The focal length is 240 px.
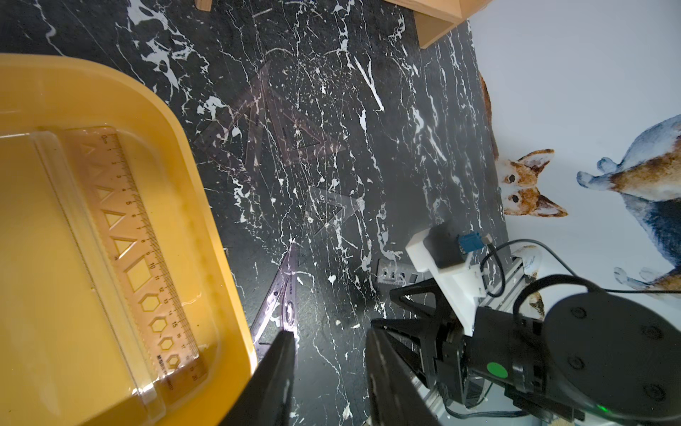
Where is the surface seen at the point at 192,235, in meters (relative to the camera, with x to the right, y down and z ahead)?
(-0.121, 0.022, 0.206)

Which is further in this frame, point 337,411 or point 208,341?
point 337,411

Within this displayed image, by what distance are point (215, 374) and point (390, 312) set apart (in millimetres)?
229

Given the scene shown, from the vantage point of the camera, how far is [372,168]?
13.30 inches

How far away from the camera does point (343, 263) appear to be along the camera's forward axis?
0.986 feet

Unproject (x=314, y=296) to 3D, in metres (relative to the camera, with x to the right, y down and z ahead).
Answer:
(-0.021, 0.096, 0.275)

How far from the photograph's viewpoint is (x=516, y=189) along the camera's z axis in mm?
573

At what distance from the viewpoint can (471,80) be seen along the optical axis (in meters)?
0.513

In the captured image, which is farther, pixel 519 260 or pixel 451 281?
pixel 519 260

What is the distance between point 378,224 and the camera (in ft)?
1.109

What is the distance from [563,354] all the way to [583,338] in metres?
0.016

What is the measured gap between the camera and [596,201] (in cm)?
47.5

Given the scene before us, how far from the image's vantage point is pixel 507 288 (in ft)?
1.803

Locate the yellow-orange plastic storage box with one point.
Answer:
(196, 229)

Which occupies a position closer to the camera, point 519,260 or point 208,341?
point 208,341

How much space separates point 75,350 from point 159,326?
0.156 ft

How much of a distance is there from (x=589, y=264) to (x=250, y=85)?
0.723 metres

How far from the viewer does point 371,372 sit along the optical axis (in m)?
0.082
